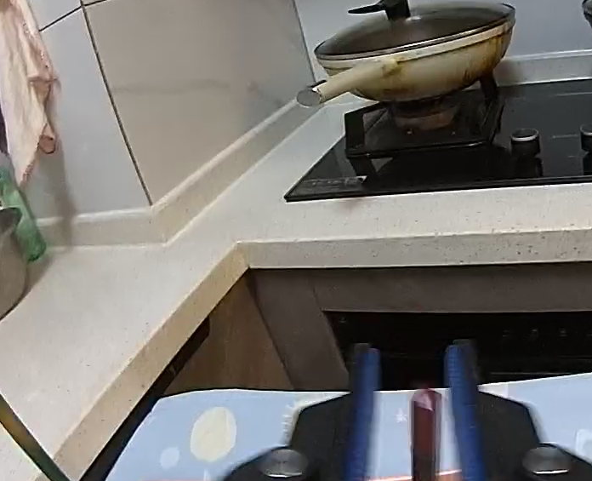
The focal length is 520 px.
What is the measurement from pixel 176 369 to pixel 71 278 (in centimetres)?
28.9

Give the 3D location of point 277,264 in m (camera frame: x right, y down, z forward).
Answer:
(-0.024, 0.030, 0.672)

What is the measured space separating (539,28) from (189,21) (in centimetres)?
65.3

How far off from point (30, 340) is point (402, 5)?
0.699 meters

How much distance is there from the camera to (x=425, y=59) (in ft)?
2.149

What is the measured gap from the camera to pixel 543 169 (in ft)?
1.919

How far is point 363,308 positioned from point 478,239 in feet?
0.630

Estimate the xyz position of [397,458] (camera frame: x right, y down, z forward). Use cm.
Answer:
(7.1, 16.6, 37.2)

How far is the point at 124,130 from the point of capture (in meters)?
0.699

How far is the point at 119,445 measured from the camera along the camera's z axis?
0.500 m

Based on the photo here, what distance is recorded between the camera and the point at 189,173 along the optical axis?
815 millimetres

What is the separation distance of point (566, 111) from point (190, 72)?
1.979ft

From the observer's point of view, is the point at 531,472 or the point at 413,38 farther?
the point at 413,38

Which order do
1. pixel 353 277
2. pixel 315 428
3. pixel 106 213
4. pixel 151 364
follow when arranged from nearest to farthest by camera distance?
pixel 315 428
pixel 151 364
pixel 353 277
pixel 106 213

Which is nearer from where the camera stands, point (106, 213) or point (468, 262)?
point (468, 262)

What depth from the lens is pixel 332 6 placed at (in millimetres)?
1057

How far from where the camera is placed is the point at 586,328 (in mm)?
542

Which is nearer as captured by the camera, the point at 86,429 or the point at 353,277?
the point at 86,429

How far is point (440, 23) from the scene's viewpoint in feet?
2.241

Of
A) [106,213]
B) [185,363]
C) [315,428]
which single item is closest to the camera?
[315,428]

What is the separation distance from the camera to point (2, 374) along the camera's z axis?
1.904ft

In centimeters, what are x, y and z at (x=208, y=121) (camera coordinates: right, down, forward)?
(-14.9, -19.4, 85.4)

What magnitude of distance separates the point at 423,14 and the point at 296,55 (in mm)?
426
